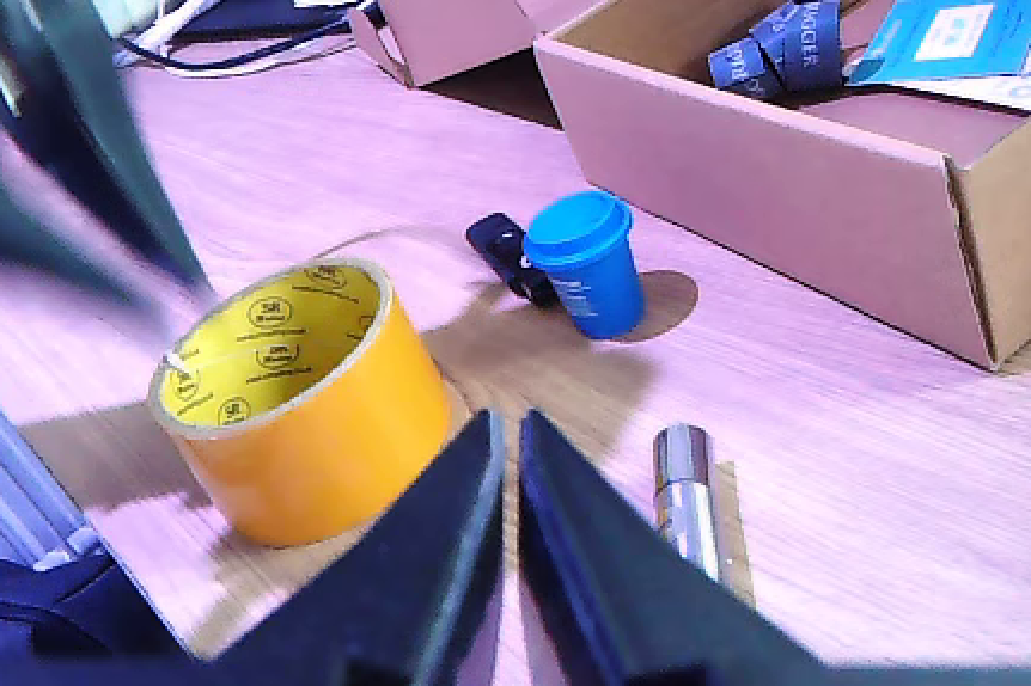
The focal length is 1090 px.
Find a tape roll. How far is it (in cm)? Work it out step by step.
Location: (312, 402)
Opposite edges: (197, 476), (417, 332)
Apparent size = sqrt((417 - 197)^2 + (476 - 332)^2) = 263 px
Actual size: about 8.0 cm
Depth = focal length * actual size / apparent size = 1090 * 8.0 / 263 = 33.2 cm
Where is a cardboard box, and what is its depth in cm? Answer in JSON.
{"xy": [883, 149], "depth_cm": 27.0}
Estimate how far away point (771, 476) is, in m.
0.29
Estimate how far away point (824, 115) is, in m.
0.43
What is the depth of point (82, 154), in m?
0.30
